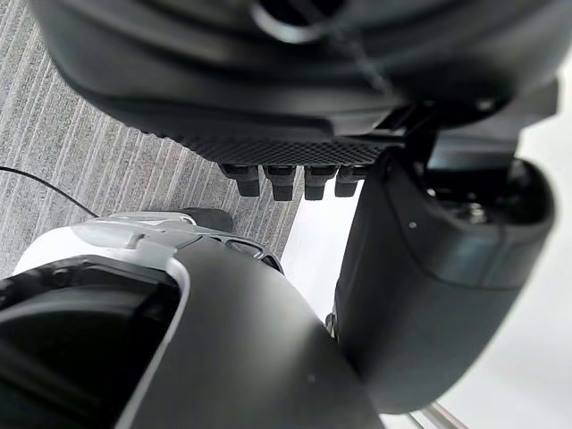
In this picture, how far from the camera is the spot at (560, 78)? 15.7 centimeters.
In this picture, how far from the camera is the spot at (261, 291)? 8.3 centimeters.
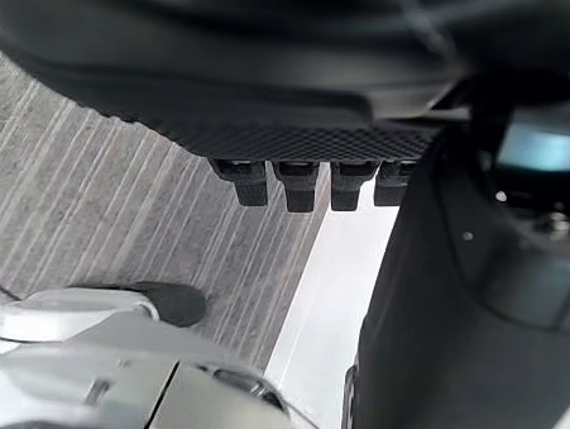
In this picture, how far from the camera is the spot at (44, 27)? 4.9 centimeters.
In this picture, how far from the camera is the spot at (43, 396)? 10.7 centimeters.
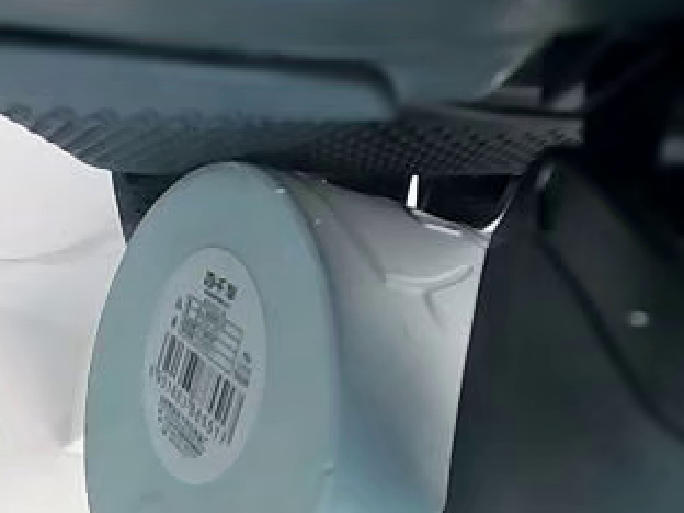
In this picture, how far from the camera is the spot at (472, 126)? 7.2 centimeters.
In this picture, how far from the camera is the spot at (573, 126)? 7.1 centimeters.
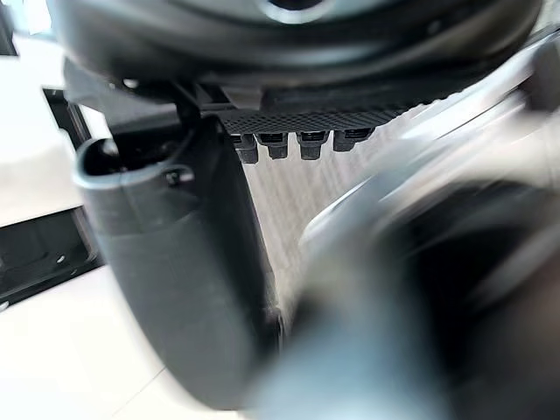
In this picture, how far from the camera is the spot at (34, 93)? 52.8 centimeters.
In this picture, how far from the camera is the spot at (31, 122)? 51.3 centimeters.
